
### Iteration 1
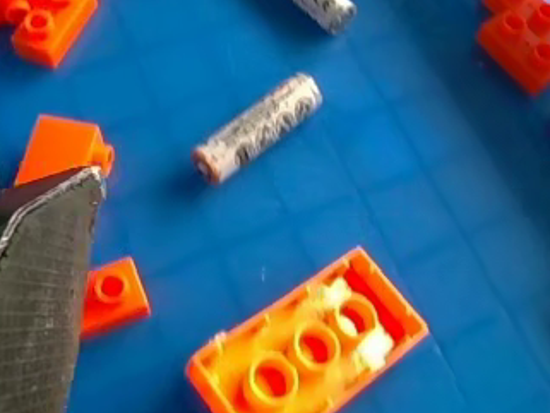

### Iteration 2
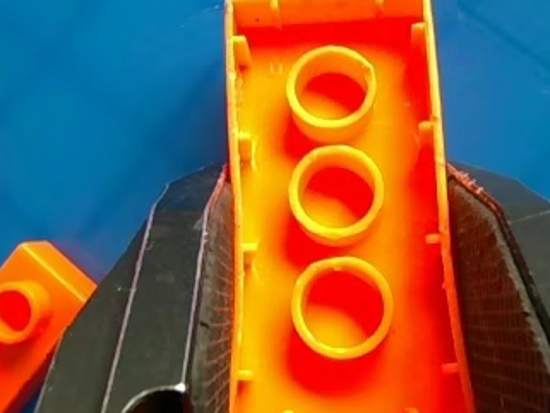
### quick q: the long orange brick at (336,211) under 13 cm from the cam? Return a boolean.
true

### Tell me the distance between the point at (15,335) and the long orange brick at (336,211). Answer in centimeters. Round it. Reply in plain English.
Estimated: 5 cm.

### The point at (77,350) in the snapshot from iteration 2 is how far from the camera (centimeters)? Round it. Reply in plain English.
Looks like 7 cm.

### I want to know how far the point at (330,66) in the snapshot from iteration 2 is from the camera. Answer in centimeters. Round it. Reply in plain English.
About 10 cm.

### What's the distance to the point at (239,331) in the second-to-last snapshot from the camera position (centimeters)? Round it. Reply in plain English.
18 cm, roughly.

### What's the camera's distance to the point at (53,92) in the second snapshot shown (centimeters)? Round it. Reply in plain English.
About 12 cm.

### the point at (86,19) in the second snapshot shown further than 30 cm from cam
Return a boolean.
false

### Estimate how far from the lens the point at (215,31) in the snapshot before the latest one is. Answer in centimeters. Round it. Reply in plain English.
It's about 24 cm away.

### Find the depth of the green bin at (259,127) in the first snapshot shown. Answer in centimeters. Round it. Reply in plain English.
Close to 21 cm.

